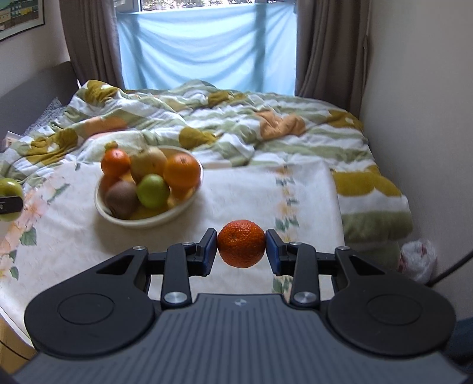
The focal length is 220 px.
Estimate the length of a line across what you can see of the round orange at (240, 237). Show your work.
Physical span: about 3.1 cm
Opposite edges: (239, 219), (243, 268)
Apparent span = sqrt((243 - 239)^2 + (268 - 219)^2) = 49 px
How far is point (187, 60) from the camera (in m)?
1.377
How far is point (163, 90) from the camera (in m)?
1.299
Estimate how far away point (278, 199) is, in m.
0.360
